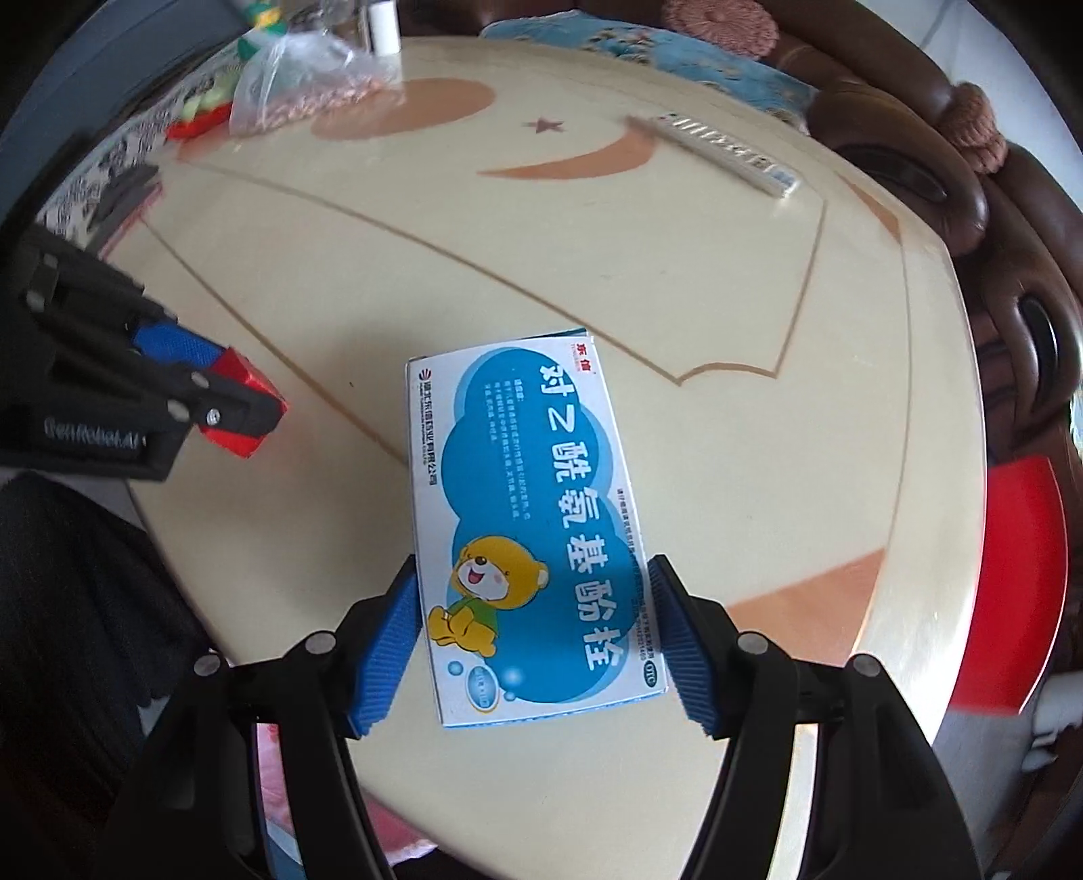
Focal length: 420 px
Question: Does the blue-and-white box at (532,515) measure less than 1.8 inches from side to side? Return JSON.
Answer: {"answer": false}

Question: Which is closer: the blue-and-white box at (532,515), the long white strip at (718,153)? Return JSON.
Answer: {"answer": "blue-and-white box"}

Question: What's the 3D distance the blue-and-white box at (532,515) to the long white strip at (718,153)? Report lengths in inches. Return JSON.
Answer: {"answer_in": 13.9}

